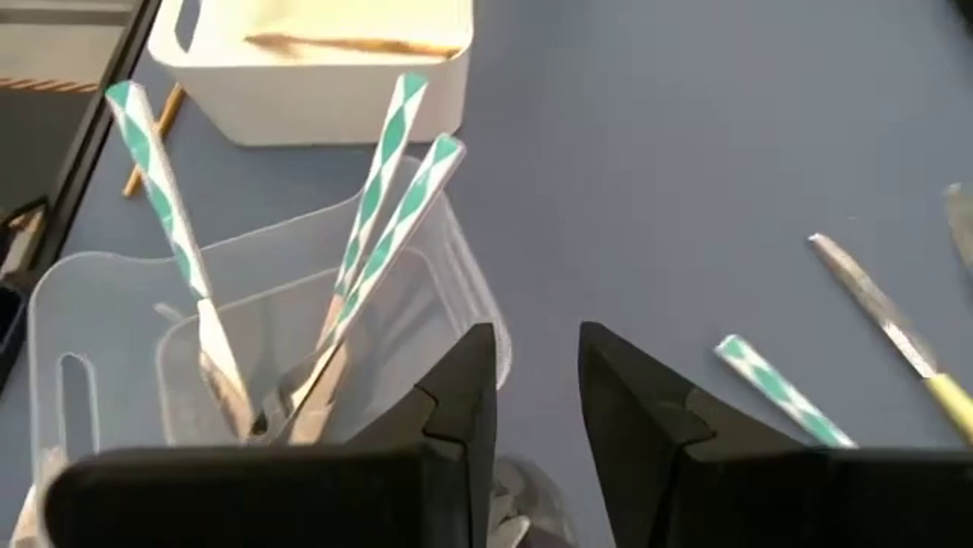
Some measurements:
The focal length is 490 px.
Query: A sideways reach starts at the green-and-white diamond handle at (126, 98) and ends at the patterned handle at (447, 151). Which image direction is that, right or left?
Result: right
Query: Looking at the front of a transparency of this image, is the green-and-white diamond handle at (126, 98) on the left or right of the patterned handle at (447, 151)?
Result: left
